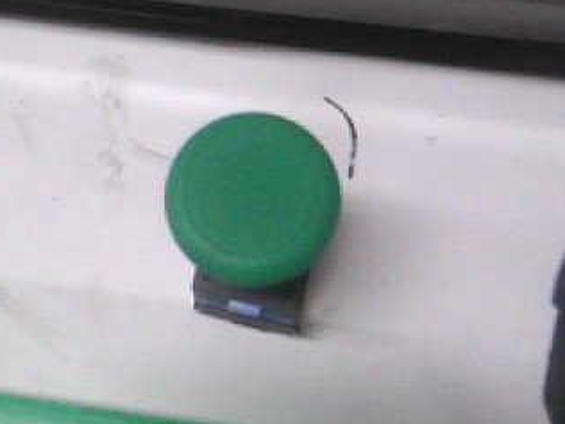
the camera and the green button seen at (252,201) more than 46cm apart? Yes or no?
no
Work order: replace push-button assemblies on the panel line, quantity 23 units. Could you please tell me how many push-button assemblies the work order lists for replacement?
The work order lists 23 units for replacement.
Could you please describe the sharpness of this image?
Slightly blurry and grainy
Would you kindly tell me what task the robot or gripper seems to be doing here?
Possibly approaching a button to press it
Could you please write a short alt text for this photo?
A round green button on a dark base sits on a marked white surface.
